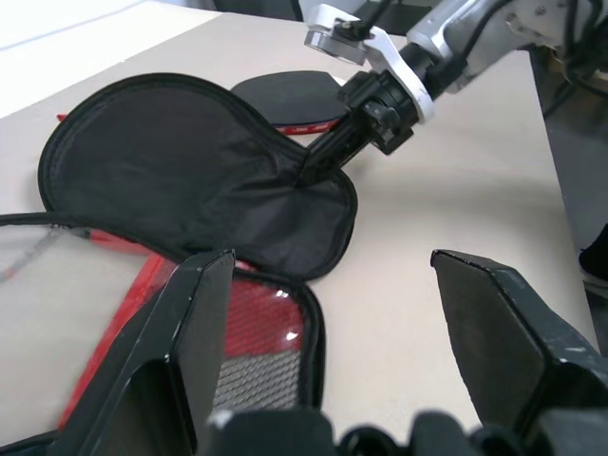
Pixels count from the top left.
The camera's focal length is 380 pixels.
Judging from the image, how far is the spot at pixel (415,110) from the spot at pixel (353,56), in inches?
2.3 inches
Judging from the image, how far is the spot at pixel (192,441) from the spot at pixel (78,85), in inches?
22.8 inches
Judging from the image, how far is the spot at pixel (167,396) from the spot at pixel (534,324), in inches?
2.5 inches
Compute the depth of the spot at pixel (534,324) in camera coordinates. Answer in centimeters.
6.3 centimeters
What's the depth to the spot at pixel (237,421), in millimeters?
53 millimeters
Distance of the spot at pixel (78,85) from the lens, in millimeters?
506 millimeters
